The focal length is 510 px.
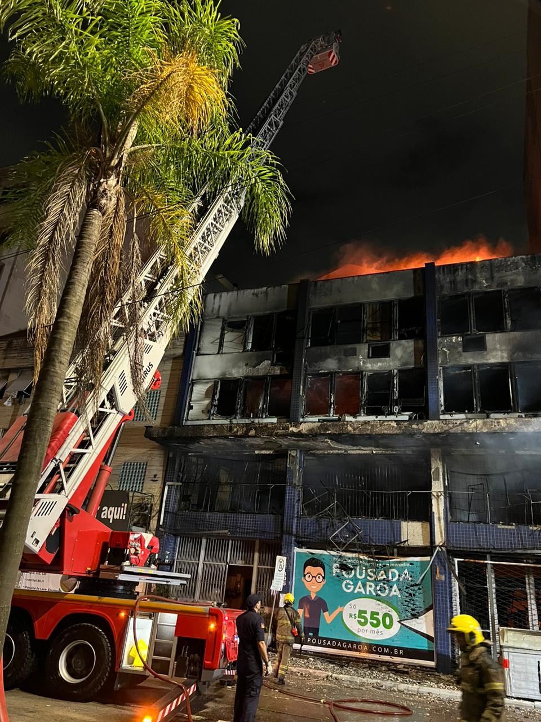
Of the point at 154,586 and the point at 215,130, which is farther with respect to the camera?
the point at 154,586

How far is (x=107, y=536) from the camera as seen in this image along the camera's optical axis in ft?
30.6

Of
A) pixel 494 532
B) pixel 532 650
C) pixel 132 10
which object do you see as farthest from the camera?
pixel 494 532

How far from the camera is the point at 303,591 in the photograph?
1648cm

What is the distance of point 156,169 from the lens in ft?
26.3

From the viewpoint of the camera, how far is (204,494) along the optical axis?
1973 centimetres

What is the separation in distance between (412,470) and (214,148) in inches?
554

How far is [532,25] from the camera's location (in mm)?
30219

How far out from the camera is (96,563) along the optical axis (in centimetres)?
907

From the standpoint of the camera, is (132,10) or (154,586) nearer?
(132,10)

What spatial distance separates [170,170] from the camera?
8.17 metres

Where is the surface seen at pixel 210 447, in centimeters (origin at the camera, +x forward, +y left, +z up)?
(1980, 234, -335)

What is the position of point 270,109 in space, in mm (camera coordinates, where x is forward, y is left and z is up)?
(21188, -12, 10488)

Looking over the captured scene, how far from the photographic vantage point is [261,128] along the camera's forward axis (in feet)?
67.5

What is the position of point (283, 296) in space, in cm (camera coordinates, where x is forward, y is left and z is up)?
(2097, -55, 264)

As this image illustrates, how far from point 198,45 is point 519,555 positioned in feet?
50.1

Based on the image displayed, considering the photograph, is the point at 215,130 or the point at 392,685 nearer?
the point at 215,130

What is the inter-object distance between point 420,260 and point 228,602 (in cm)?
1945

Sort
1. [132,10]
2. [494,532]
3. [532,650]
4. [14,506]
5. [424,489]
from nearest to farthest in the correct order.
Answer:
[14,506], [132,10], [532,650], [494,532], [424,489]

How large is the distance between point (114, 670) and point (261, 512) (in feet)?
39.5

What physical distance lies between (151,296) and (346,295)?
10675 millimetres

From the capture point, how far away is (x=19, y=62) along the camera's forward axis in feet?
23.2

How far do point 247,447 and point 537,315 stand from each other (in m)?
11.2
